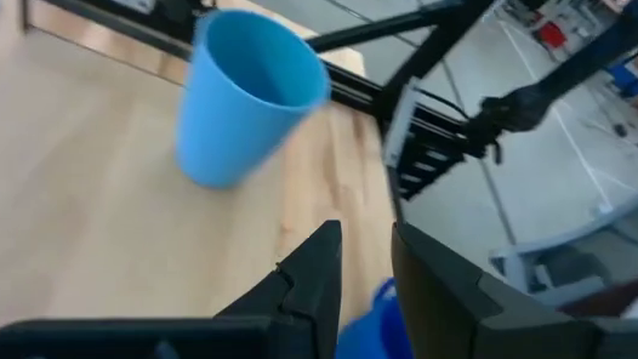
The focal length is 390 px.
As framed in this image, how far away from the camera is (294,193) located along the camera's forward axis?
0.513 metres

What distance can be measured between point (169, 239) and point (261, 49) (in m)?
0.135

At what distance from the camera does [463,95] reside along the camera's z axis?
9.323 ft

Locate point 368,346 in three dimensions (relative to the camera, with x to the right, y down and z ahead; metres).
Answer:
(0.045, 0.152, 0.359)

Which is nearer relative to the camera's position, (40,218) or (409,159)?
(40,218)

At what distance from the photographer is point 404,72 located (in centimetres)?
63.5

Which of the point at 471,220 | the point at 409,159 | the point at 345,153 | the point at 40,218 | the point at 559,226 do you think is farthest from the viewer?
the point at 559,226

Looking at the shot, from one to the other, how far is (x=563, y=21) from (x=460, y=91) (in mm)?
3417

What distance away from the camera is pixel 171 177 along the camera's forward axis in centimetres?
27.1

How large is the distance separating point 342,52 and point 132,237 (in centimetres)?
60.4

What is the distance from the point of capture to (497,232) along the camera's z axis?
2.158m

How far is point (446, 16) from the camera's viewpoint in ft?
1.817

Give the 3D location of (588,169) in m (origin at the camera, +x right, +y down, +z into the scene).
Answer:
(2.461, -0.094, 3.469)

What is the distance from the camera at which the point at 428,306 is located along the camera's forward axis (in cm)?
7.4

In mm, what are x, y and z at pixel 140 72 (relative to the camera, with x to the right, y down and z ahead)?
(-139, -84, 306)

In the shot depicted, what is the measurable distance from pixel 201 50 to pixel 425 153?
2.056 feet

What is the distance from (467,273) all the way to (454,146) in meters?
0.737

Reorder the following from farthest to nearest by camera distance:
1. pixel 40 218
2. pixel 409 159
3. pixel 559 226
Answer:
pixel 559 226 → pixel 409 159 → pixel 40 218

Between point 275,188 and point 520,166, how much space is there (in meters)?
2.886

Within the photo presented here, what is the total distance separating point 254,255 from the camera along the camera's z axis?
27.1 centimetres

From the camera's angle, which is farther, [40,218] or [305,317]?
[40,218]

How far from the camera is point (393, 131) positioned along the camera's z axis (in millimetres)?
650

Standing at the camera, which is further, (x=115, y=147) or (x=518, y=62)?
(x=518, y=62)
